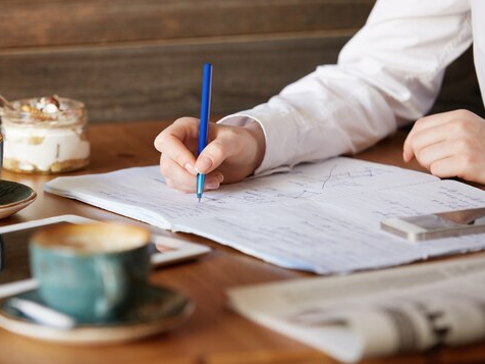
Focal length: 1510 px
How far into the scene is the shirt cuff seen at <273, 134>, counting from the camera? Report lengths in cm. A rough figure will do. Say it as you would aloud. one hundred sixty-three centimetres
The dessert in glass jar seen at <44, 135> and the metal spoon seen at <43, 314>: which is further from the camera? the dessert in glass jar
Tell me if the dessert in glass jar seen at <44, 135> is wider than 4 centimetres. yes
Tell me how long the blue pen seen at <204, 122> is, end to end. Report lengths in cm. A rough figure will do. Say it as you would aloud. fourteen centimetres
will need to grip the teal ceramic cup seen at <91, 268>, how wide is it
Report lengths in cm. A rough figure will do. Say it as you would aloud. nine centimetres
